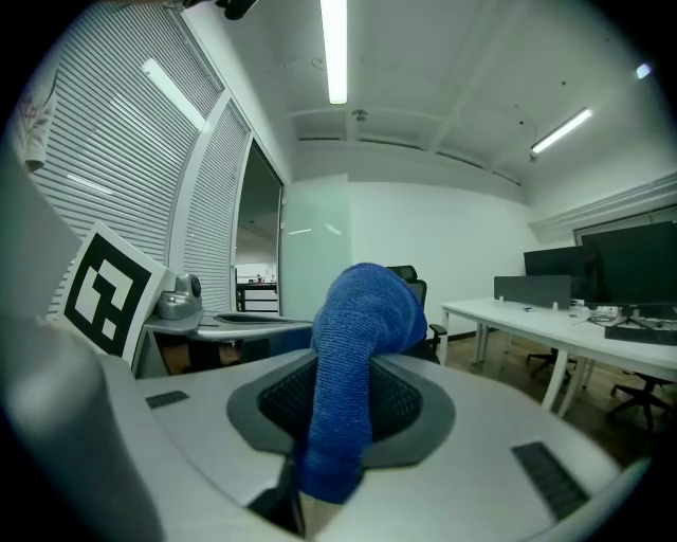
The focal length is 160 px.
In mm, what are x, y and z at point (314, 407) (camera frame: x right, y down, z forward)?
(-17, 88, 85)

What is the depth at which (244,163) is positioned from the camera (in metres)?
1.050

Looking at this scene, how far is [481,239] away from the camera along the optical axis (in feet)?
7.080

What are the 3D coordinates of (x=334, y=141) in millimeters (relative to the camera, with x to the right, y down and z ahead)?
(-118, -2342, 2415)

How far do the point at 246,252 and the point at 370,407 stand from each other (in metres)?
2.309

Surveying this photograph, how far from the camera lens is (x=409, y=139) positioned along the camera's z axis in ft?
7.696

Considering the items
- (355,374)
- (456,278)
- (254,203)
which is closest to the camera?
(355,374)

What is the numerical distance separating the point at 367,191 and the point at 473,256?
1.987 meters

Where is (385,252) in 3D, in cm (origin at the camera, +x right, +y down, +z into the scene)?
(61.2, -26.0, 215.9)

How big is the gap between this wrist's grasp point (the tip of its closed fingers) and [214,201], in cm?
117.3

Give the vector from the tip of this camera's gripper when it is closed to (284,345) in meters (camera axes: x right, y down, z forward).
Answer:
(-0.039, 0.007, 0.012)

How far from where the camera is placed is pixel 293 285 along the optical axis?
6.040 feet

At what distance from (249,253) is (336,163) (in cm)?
198.0

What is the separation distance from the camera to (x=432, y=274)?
2120 millimetres

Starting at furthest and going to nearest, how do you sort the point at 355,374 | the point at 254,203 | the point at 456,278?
the point at 456,278
the point at 254,203
the point at 355,374

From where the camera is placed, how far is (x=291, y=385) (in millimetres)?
68

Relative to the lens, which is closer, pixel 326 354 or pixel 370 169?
pixel 326 354

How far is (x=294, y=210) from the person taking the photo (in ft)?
6.175

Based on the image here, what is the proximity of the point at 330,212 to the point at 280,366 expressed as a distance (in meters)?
1.939

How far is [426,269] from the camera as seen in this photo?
2.128m

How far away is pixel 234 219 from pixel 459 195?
3.242 meters

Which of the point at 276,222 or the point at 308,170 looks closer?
the point at 276,222

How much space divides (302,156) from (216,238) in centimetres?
235.8

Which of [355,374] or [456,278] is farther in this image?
[456,278]

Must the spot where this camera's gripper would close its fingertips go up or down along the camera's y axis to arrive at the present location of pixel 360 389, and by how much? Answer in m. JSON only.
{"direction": "down", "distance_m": 0.019}

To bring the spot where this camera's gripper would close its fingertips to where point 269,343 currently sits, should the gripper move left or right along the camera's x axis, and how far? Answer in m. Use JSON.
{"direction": "left", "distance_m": 0.048}

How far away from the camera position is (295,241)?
1.864 m
